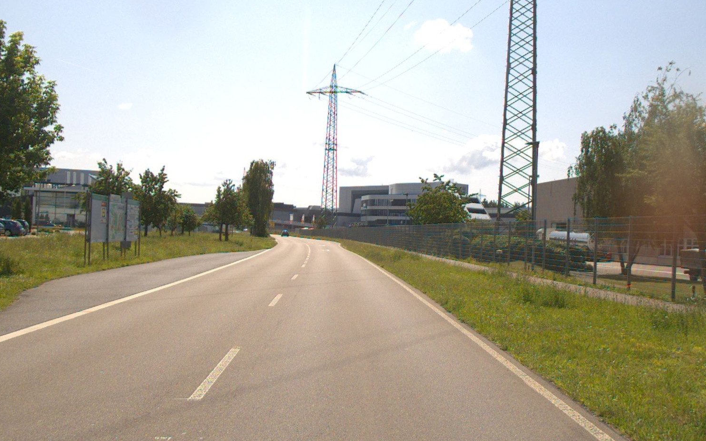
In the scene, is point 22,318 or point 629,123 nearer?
point 22,318

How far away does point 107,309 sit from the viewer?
47.5 feet

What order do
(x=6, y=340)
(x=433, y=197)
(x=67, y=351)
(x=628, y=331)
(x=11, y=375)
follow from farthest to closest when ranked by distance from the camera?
(x=433, y=197), (x=628, y=331), (x=6, y=340), (x=67, y=351), (x=11, y=375)

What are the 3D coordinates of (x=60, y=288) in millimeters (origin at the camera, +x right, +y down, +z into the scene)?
(-7419, 1658, 19373)

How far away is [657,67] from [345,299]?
118 feet

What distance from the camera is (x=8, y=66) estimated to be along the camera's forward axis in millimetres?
23811

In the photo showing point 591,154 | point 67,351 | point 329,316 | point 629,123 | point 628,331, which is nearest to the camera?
point 67,351

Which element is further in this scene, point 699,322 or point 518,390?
point 699,322

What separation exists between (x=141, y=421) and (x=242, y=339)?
183 inches

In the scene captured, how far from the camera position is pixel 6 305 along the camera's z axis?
588 inches

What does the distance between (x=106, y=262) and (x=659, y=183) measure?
20.2 m

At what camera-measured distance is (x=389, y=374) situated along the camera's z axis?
824 cm

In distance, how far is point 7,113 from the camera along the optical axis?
909 inches

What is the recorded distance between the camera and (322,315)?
1399 centimetres

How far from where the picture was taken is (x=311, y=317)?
44.9 feet

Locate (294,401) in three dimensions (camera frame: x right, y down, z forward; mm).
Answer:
(-535, 1577, 6954)

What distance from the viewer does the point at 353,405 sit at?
6891 mm

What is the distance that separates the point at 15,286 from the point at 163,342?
10.1 m

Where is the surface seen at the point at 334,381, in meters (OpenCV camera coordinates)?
(-0.19, 1.58, 7.86)

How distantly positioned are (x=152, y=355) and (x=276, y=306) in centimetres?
630

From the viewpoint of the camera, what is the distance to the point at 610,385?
7.68 m

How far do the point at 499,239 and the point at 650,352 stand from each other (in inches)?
1028
